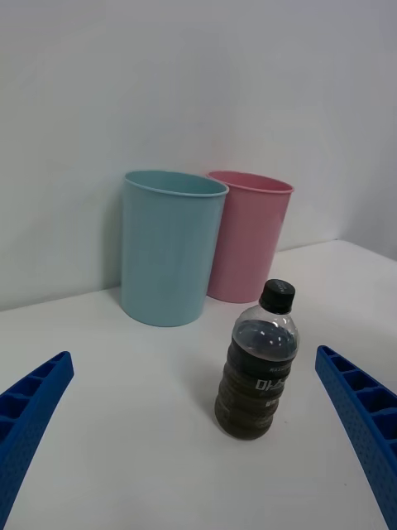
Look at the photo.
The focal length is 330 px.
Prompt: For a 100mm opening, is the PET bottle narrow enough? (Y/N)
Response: Y

